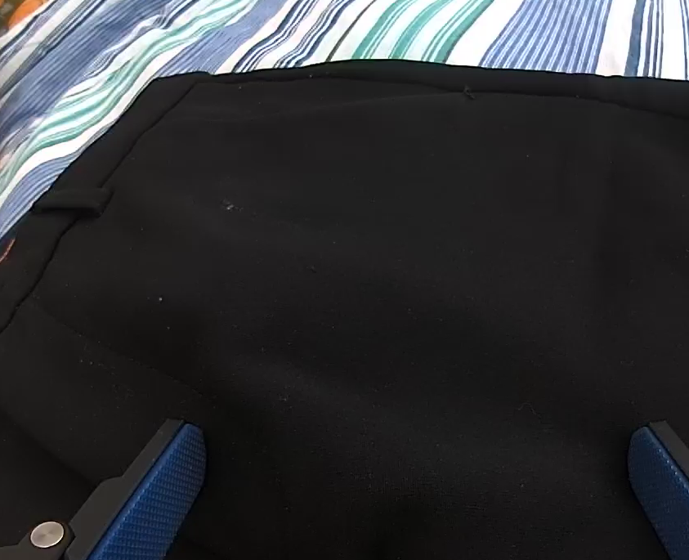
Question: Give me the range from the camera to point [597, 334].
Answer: 103 mm.

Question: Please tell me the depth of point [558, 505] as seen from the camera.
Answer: 83 mm.

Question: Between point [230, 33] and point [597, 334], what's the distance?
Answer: 282 mm.

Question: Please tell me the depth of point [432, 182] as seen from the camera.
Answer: 145 mm.

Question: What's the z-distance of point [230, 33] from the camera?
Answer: 288 mm.

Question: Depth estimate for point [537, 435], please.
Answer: 94 mm.

